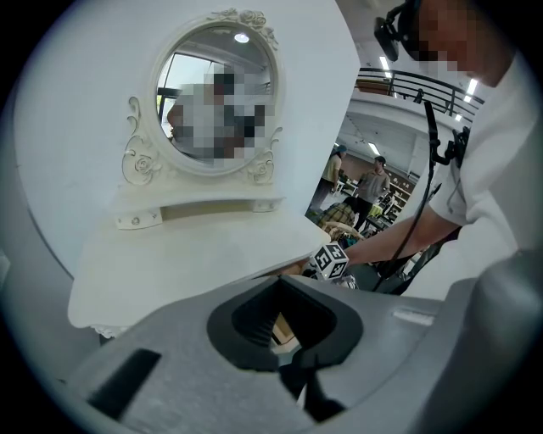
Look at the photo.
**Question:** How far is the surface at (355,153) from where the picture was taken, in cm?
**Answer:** 424.6cm, roughly.

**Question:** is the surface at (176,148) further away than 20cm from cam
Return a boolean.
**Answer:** true

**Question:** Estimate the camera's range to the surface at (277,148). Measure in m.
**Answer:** The camera is 0.639m from the surface at (277,148).

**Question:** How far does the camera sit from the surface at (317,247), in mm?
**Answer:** It's roughly 552mm from the lens.

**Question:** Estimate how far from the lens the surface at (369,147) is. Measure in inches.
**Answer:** Maybe 150.1in.

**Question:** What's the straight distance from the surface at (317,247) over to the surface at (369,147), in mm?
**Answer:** About 5389mm.

